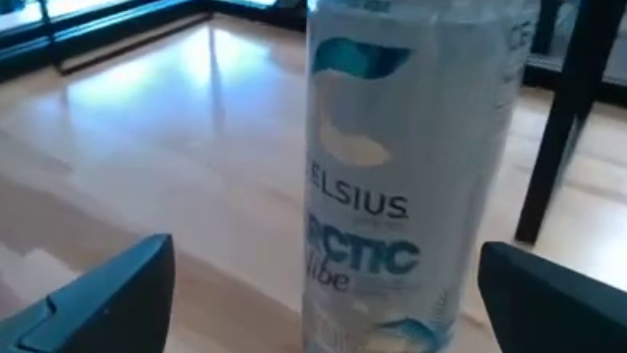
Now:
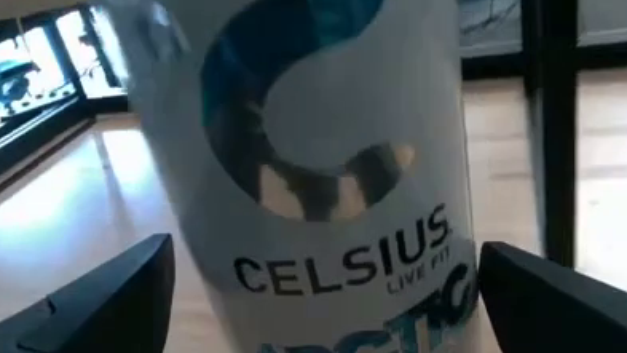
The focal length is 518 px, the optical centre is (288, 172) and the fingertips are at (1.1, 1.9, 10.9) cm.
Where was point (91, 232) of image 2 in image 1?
[193, 105]
